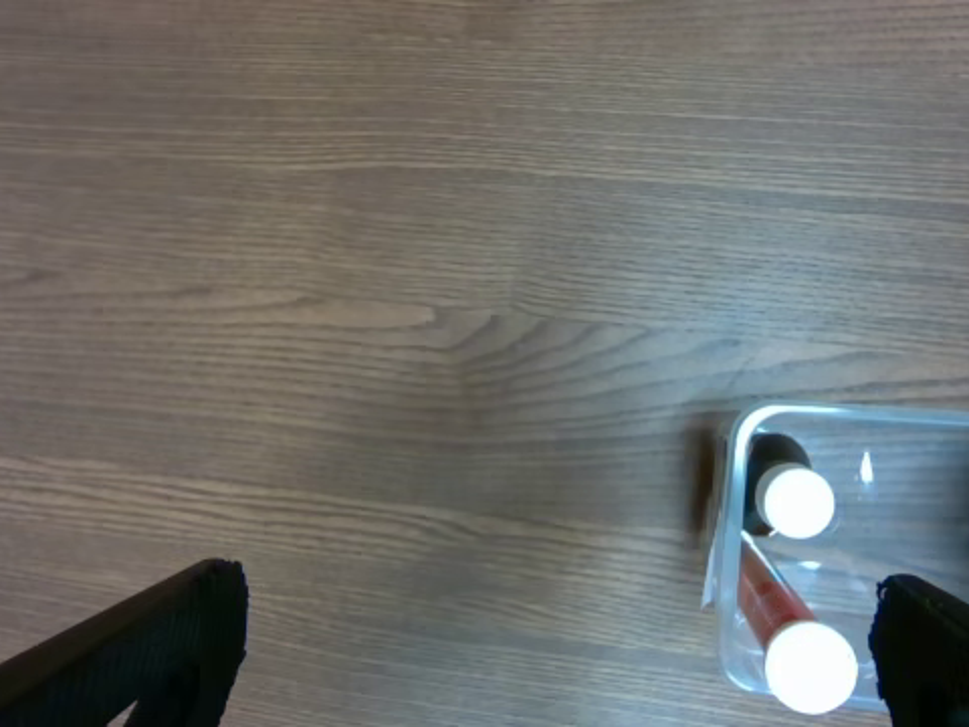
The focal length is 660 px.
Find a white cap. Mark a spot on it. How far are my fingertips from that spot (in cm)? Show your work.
Where the fingertips would meet: pixel (552, 598), depth ≈ 9.5 cm
White cap: pixel (812, 667), depth ≈ 24.9 cm
Forward = object depth - fingertip depth = 24.9 - 9.5 = 15.4 cm
Right of the fingertips ≈ 9.8 cm
Down from the fingertips ≈ 8.1 cm
Distance = sqrt(forward^2 + right^2 + down^2) = sqrt(15.4^2 + 9.8^2 + 8.1^2) = 20.0 cm
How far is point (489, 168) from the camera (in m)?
0.408
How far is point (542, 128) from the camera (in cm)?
40.8
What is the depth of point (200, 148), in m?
0.419
